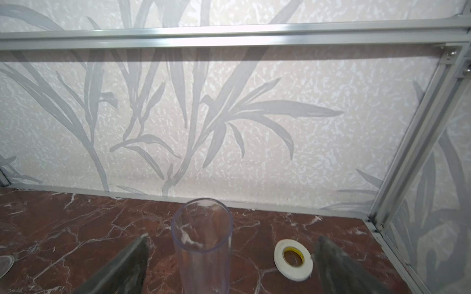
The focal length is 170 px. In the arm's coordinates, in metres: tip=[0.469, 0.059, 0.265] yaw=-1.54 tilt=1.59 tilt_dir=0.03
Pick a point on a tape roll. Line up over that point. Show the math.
Tape roll: at (298, 273)
Spot straight below the gripper: below the picture
Error right in the picture ≈ 0.127 m
Error up in the picture ≈ 0.121 m
Picture right, in the arm's axes = (cos(yaw), sin(yaw)) = (cos(-1.54), sin(-1.54)) = (0.031, -1.000)
Picture up, in the arm's axes = (-sin(yaw), cos(yaw)) = (1.000, 0.031)
Move = error right * picture right + error up * picture up = 0.127 * (0.031, -1.000) + 0.121 * (1.000, 0.031) = (0.125, -0.123) m
Goal = tip + move = (0.469, 0.059) + (0.125, -0.123) = (0.594, -0.064) m
Length of the move = sqrt(0.125^2 + (-0.123)^2) = 0.175 m
Already lined up (within 0.02 m)? 0.175 >= 0.02, so no
